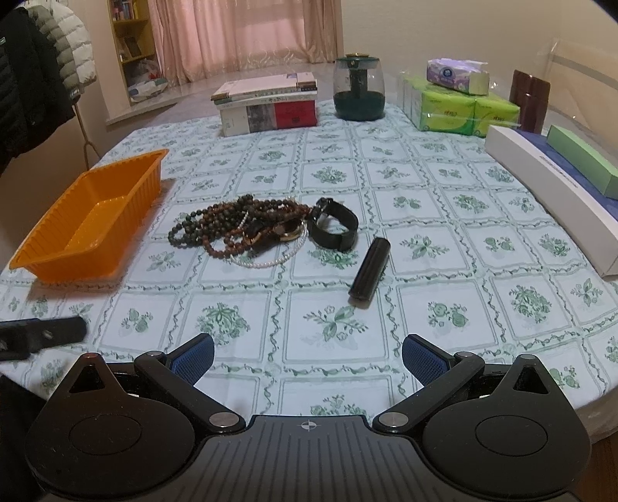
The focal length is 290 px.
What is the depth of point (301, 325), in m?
0.239
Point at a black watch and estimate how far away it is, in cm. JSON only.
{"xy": [325, 206], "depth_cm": 31.0}
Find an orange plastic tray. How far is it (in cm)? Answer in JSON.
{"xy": [80, 239], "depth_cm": 36.5}
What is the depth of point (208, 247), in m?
0.315
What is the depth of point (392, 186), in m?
0.380
